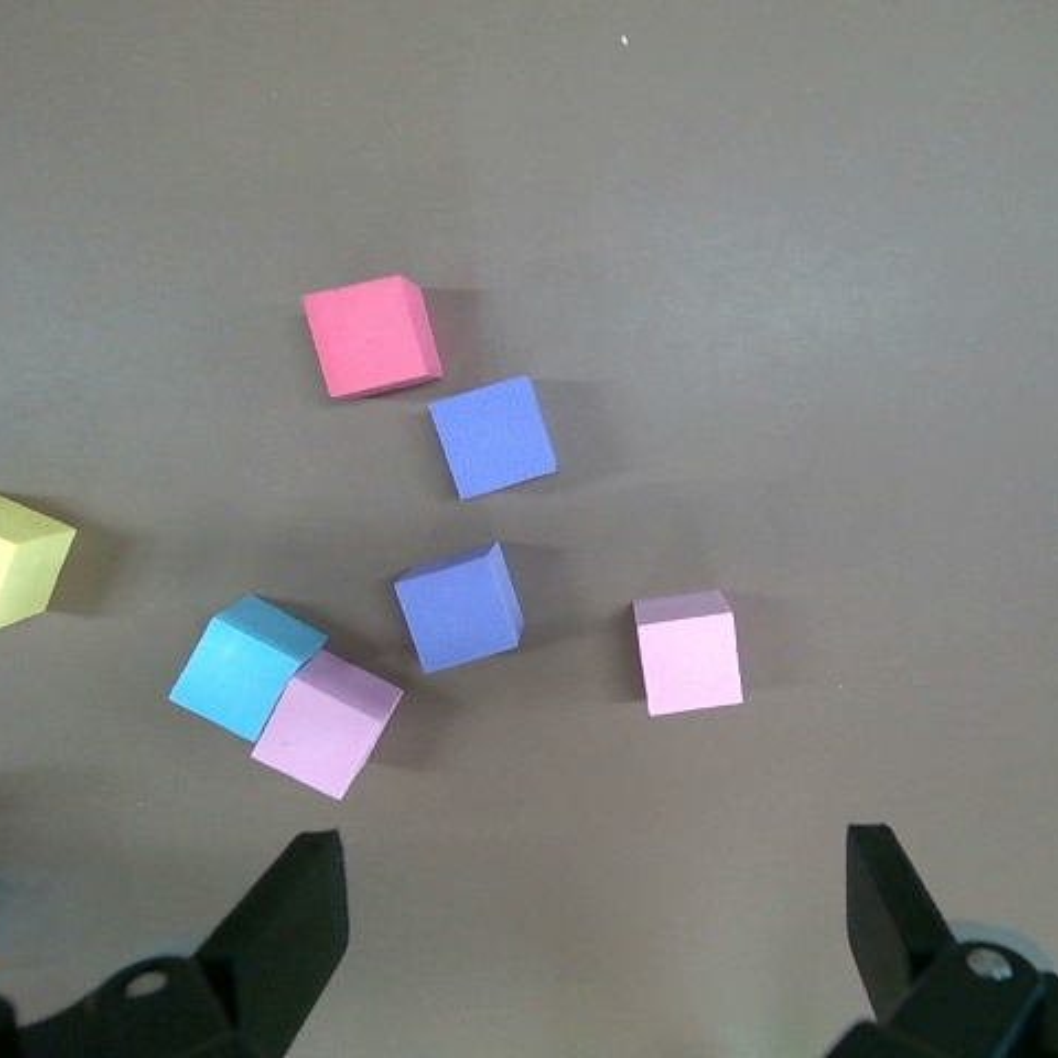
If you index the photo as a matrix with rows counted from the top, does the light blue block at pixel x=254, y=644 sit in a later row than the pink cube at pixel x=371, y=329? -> yes
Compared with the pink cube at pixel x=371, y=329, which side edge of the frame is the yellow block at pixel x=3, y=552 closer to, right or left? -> left
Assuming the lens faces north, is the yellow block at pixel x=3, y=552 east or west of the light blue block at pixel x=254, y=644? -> west
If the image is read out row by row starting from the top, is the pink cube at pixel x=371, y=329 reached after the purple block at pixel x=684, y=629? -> no
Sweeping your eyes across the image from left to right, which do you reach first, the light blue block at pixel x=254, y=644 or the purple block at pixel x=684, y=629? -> the light blue block
